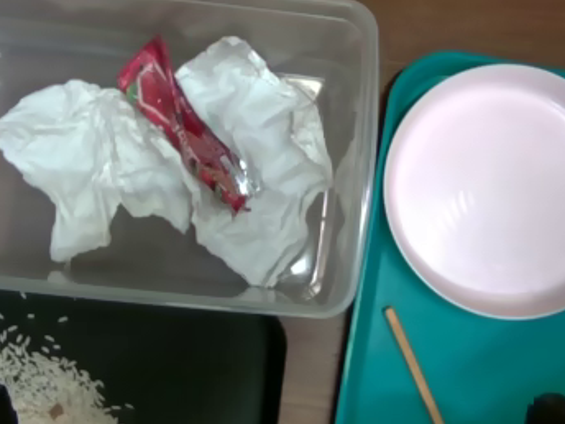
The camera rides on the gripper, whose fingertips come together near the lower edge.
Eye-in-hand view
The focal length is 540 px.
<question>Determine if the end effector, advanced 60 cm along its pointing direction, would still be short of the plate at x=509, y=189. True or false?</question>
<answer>false</answer>
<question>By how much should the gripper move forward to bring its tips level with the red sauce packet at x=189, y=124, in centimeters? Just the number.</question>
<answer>29.0</answer>
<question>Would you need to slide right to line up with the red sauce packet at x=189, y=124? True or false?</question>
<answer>false</answer>
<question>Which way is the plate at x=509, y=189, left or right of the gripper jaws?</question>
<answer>right</answer>
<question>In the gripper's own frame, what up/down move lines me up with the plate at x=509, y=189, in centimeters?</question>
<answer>8.2 down</answer>
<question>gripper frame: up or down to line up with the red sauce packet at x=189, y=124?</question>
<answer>down</answer>
